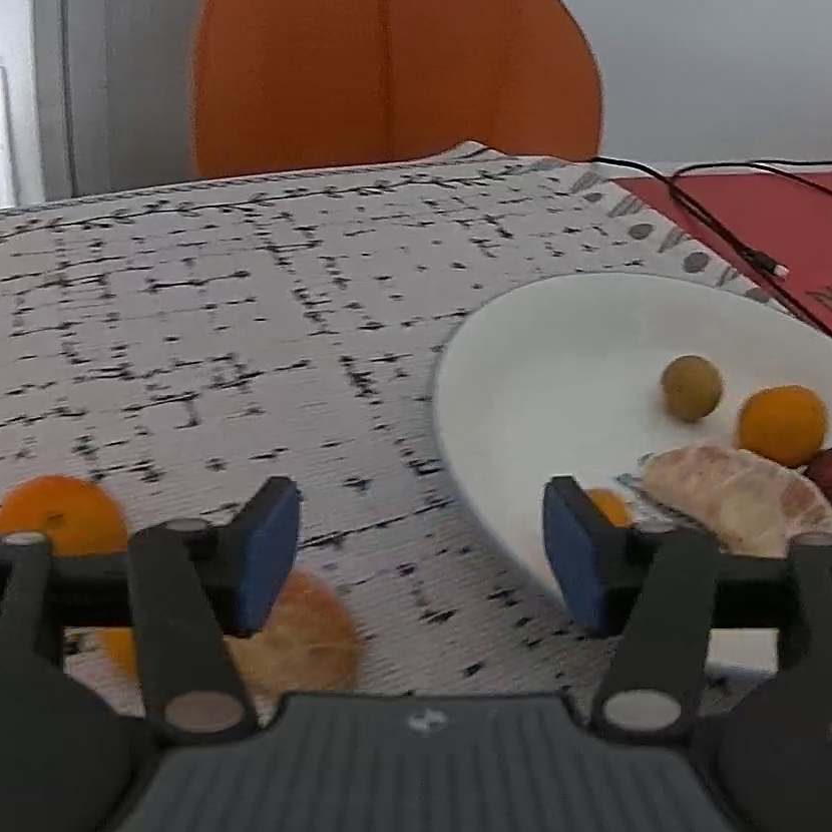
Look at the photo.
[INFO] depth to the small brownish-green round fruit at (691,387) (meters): 0.29
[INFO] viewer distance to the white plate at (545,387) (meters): 0.29
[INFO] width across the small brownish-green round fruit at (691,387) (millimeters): 26
